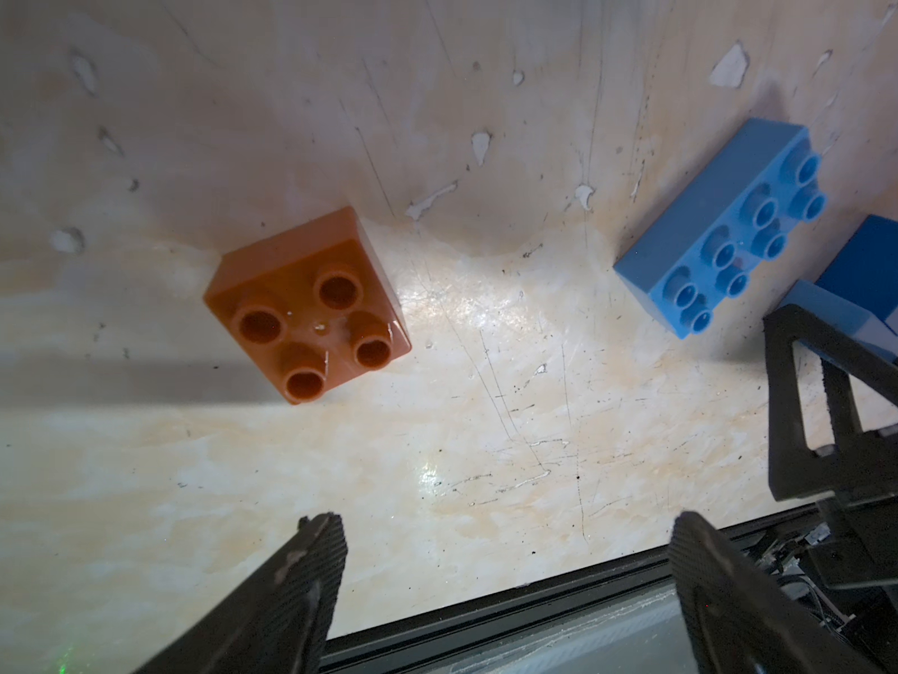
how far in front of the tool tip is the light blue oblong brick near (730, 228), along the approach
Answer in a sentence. Along the tool axis, the light blue oblong brick near (730, 228) sits beyond the tool tip by 5.5 cm.
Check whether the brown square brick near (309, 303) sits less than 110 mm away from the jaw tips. Yes.
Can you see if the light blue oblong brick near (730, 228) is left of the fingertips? No.
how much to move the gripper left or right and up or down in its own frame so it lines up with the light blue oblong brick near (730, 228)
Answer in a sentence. To line the gripper up with the light blue oblong brick near (730, 228) in its own frame, it should move 7.1 cm right and 6.0 cm up.
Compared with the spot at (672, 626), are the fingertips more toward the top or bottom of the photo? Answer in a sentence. The fingertips are closer to the top edge than the spot at (672, 626).
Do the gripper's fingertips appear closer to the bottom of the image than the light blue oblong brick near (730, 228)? Yes.
